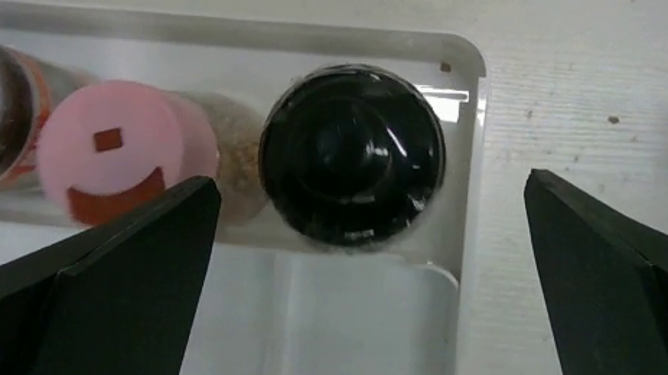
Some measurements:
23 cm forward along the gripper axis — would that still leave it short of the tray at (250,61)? No.
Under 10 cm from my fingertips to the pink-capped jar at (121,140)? Yes.
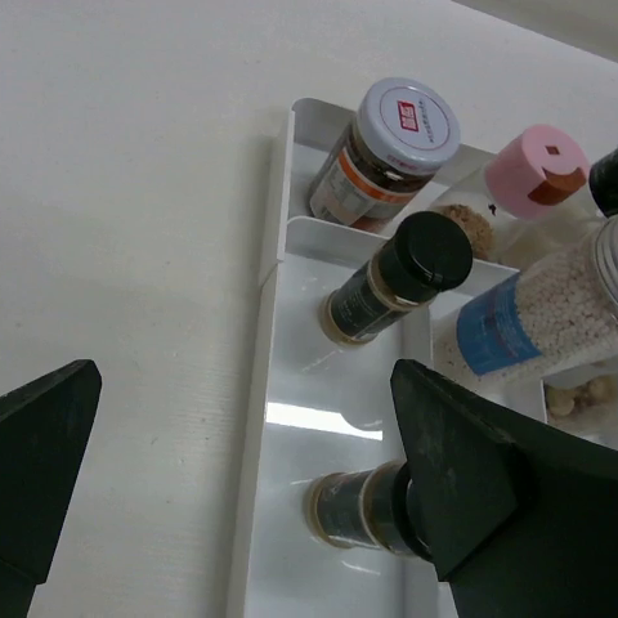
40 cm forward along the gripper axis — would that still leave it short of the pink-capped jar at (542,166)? No.
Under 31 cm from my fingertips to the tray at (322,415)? Yes.
